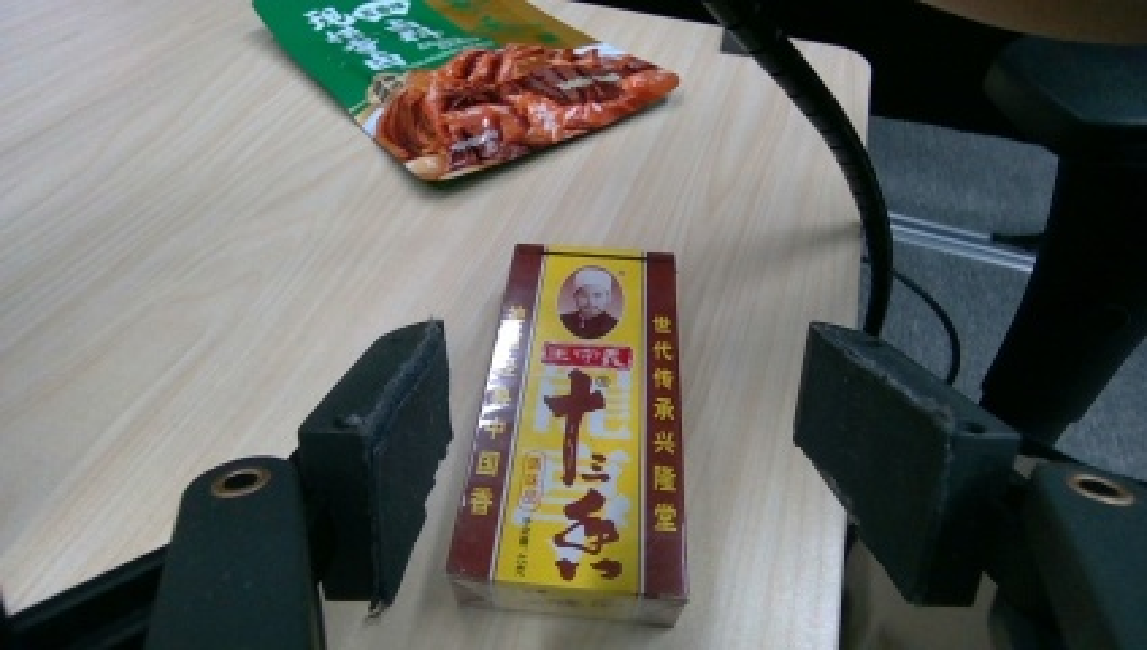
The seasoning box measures 5.6 centimetres across.
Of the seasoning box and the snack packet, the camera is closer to the seasoning box.
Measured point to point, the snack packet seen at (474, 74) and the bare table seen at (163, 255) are 17.8 centimetres apart.
